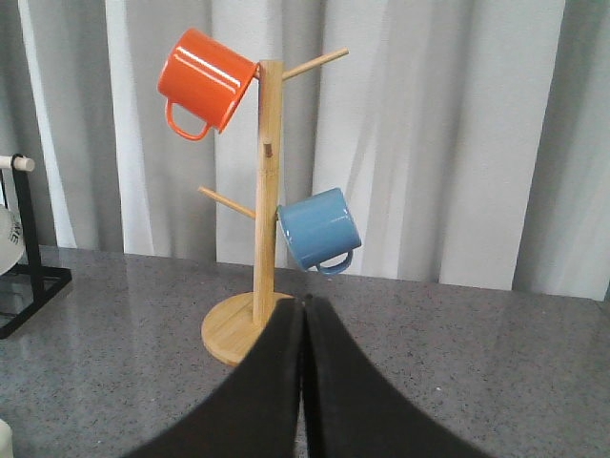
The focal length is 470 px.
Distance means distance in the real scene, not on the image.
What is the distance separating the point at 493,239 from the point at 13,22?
68.0 centimetres

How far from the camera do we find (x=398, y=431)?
0.200ft

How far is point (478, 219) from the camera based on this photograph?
23.98 inches

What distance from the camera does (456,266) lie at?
2.108 feet

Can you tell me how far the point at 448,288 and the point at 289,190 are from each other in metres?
0.255

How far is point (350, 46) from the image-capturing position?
1.799 ft

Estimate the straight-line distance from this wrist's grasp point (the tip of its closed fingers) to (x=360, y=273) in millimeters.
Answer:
553

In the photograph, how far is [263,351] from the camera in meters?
0.090

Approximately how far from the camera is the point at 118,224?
703 millimetres

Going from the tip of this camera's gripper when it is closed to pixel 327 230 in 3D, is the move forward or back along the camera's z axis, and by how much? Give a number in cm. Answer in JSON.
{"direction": "forward", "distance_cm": 33.9}

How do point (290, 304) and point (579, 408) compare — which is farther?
point (579, 408)

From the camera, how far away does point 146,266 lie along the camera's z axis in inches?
25.84

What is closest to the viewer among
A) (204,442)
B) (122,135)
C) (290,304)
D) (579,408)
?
(204,442)

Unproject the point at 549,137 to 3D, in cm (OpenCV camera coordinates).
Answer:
(30.1, -9.7, 57.6)

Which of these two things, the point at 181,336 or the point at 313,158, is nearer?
the point at 181,336

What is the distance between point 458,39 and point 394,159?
0.510 ft

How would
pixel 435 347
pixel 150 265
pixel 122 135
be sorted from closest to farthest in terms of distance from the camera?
1. pixel 435 347
2. pixel 122 135
3. pixel 150 265

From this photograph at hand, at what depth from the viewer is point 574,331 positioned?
0.562 meters

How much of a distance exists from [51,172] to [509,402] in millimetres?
626

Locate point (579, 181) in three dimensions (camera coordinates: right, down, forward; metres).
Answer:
(0.339, -0.044, 0.580)

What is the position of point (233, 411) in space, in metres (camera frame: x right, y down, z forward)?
(-0.010, 0.029, 0.070)

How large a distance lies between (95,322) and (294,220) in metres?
0.263

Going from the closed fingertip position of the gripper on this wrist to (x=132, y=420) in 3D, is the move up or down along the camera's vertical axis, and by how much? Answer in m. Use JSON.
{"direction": "down", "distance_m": 0.141}

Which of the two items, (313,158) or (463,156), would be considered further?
(313,158)

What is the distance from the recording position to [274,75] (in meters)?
0.423

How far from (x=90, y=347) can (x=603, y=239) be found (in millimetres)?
620

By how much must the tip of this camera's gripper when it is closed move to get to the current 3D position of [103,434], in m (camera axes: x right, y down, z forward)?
(-0.167, 0.146, 0.274)
